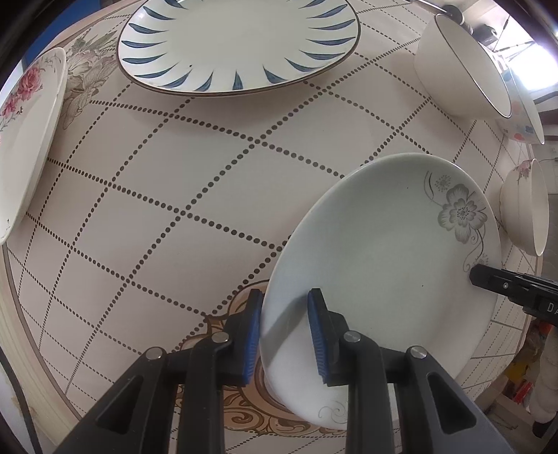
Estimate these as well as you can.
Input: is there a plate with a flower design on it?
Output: yes, there's a plate with a flower design.
Input: Give me the depth of the grey-flower plate at pixel x=383, y=251. Tell me briefly.
Output: 0.120 meters or so.
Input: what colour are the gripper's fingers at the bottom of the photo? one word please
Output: black
Input: The table at pixel x=196, y=194 is how far from the camera? Tell me briefly.
Output: 0.121 meters or so.
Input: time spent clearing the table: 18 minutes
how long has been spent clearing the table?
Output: 18 minutes
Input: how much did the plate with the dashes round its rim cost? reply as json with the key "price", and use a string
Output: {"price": "can't tell from the photo"}
